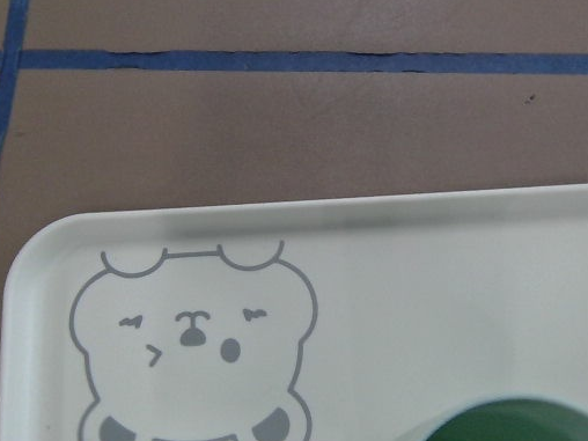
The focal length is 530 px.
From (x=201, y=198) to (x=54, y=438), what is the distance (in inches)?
4.44

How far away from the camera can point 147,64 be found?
254 mm

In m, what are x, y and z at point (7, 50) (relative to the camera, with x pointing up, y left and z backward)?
(0.080, 0.135, -0.261)

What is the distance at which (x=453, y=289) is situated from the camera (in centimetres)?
21.7

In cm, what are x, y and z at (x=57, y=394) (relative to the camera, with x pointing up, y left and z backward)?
(-7.0, 9.5, -21.9)

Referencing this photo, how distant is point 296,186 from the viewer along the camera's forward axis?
0.234 meters

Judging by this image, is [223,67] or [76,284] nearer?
[76,284]

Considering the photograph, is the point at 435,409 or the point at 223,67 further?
the point at 223,67

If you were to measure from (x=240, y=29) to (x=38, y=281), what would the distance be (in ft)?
0.470

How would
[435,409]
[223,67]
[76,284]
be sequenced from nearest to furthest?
[435,409] → [76,284] → [223,67]

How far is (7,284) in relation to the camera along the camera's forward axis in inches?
8.74

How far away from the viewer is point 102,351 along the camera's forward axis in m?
0.223

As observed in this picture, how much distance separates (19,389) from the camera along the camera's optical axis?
218mm

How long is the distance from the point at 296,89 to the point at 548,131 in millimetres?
113

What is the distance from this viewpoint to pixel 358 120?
239 millimetres

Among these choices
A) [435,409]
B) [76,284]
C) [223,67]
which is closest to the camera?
[435,409]

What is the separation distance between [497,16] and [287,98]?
0.343ft

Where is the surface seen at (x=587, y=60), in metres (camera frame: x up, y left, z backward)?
(0.072, -0.132, -0.237)

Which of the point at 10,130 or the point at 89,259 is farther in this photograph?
the point at 10,130

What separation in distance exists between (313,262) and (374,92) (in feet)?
0.271

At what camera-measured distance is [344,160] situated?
23.5 centimetres

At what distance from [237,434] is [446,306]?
98mm

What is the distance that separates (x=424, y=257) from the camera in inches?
8.70
